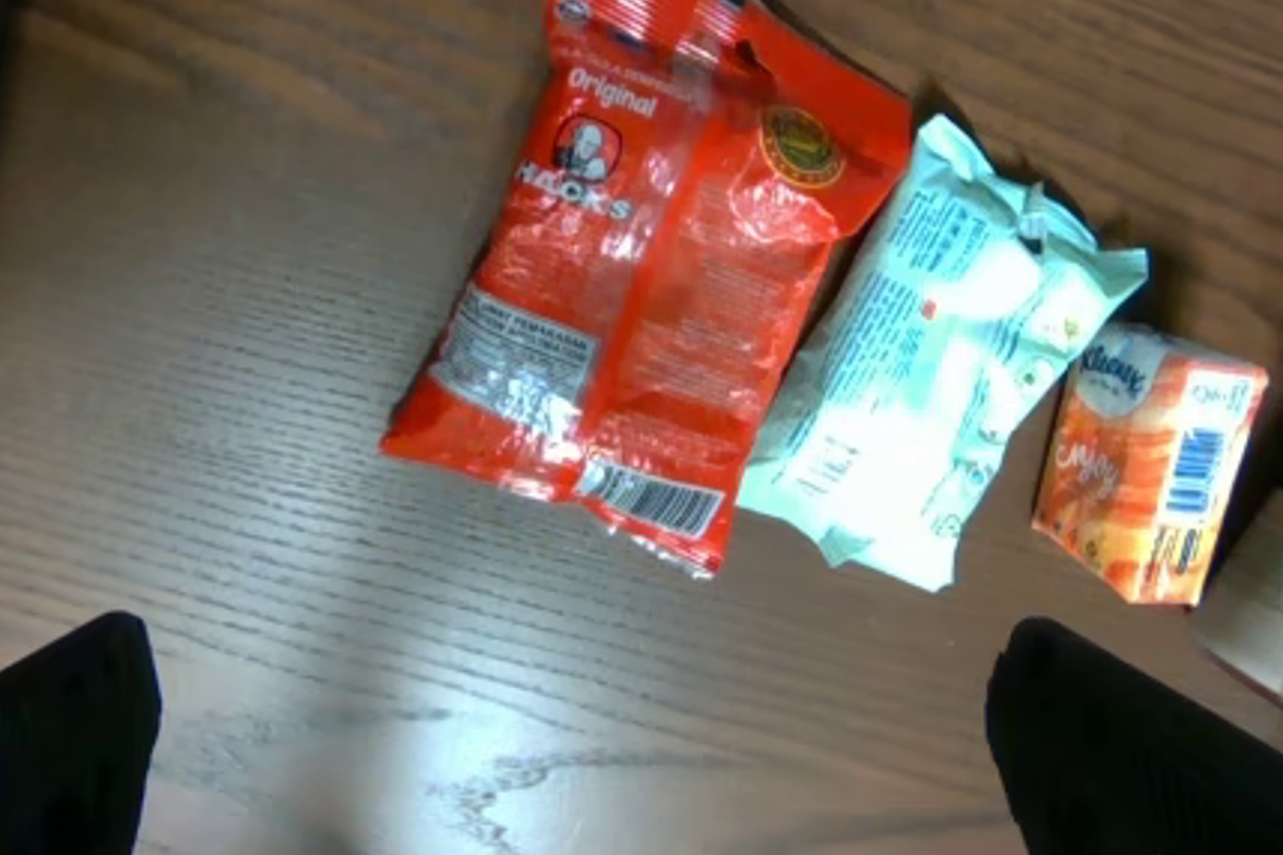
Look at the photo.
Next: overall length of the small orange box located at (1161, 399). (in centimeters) It's about 7.3 centimeters long.
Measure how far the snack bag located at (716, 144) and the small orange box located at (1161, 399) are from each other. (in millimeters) They're about 146 millimeters apart.
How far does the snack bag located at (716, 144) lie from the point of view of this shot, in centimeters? I'd say 25.8 centimeters.
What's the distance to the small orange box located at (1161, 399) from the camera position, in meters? Somewhere near 0.272 meters.
